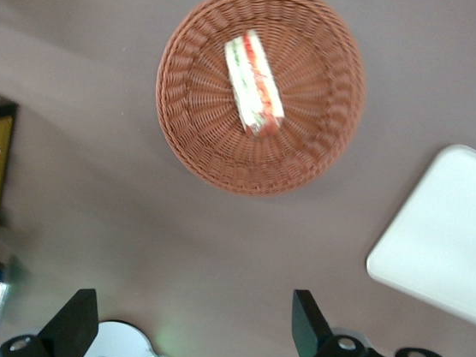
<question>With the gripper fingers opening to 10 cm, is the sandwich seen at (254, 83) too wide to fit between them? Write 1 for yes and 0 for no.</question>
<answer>0</answer>
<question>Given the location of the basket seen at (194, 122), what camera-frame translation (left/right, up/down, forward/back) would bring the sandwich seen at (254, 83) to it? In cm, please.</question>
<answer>8.6 cm left / 3.2 cm down / 10.1 cm forward</answer>
